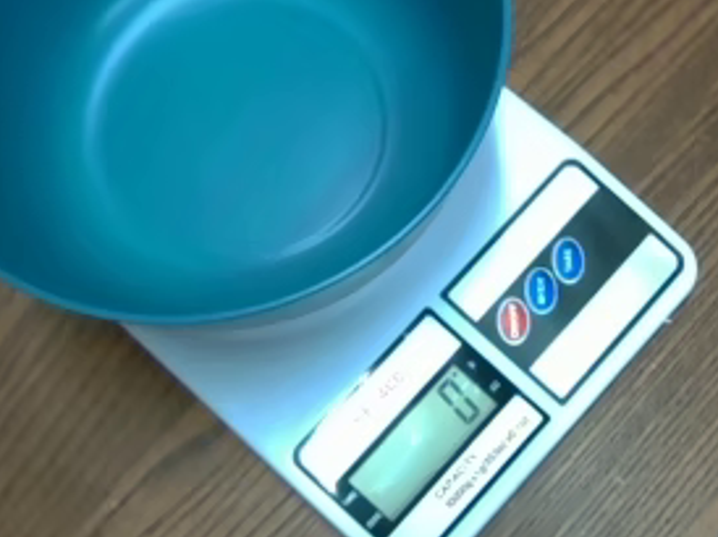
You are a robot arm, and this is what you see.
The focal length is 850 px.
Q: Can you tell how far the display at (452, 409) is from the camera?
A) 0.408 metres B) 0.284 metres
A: B
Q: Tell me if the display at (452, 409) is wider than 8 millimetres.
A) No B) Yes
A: B
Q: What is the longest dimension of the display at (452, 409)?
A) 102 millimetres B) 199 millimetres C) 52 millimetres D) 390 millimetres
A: C
